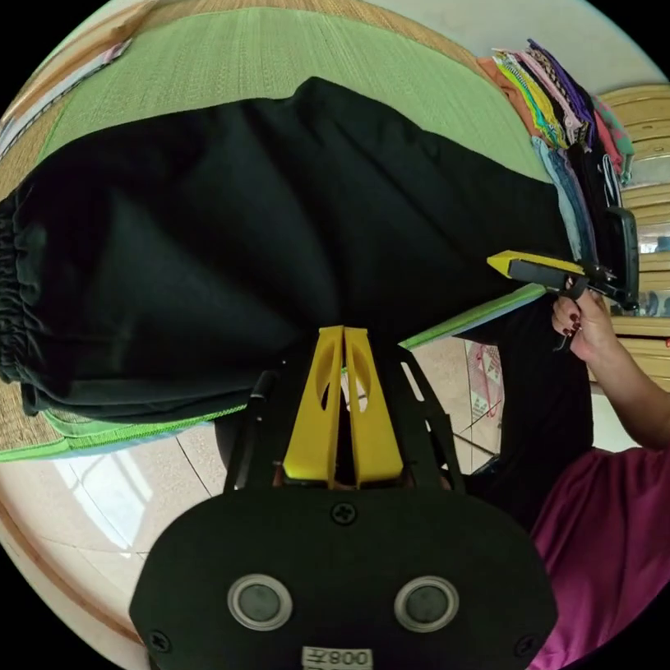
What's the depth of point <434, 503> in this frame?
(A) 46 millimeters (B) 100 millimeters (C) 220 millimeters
(A)
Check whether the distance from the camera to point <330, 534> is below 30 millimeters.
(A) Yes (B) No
(B)
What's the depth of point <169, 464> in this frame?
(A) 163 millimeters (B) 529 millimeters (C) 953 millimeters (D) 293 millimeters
(C)
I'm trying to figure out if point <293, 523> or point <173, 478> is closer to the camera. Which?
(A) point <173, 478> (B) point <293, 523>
(B)
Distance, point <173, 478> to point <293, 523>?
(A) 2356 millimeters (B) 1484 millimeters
(B)
